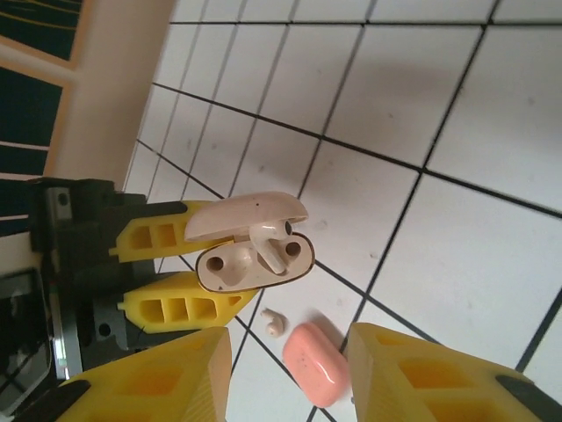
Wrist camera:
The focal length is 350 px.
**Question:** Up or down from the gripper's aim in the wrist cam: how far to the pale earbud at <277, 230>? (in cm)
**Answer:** 0.3 centimeters up.

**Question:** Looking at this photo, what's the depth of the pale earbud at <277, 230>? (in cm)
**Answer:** Approximately 14.1 centimeters.

